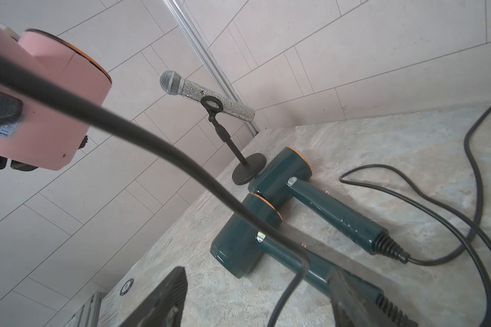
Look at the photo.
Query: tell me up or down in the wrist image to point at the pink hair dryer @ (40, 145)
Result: Up
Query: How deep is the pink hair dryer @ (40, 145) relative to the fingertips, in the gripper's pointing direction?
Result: About 12.5 centimetres
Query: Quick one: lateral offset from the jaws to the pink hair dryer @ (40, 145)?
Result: 22.6 centimetres to the left
